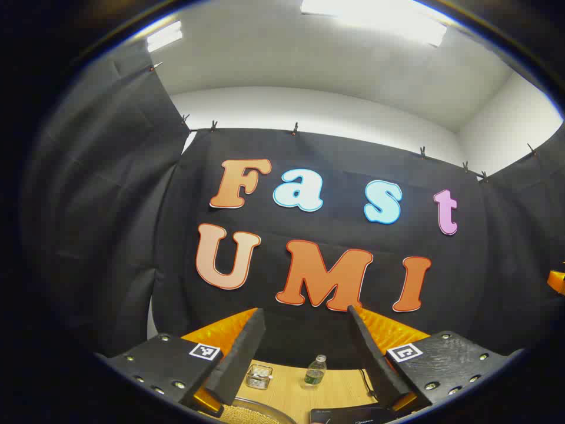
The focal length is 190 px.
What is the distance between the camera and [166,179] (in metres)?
0.83

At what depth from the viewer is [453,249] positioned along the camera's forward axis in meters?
0.62

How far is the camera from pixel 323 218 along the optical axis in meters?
0.77

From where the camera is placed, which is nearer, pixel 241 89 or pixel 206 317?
pixel 206 317

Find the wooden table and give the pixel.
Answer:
[334,386]

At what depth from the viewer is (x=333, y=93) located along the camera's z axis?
160.8 cm

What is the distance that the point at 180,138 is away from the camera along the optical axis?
0.92 metres

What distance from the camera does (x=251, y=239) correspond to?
2.490 ft

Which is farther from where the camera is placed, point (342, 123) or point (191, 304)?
point (342, 123)

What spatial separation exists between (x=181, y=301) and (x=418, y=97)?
2743mm

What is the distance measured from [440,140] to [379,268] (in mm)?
1951

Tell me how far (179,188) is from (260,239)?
1.681 ft

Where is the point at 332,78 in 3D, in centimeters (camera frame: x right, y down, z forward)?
(45.0, -156.7, 142.3)

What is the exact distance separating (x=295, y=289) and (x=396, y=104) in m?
2.27

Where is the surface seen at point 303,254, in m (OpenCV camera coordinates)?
(0.079, 0.186, 0.711)

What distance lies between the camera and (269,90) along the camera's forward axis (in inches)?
62.60

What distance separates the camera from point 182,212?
0.83m
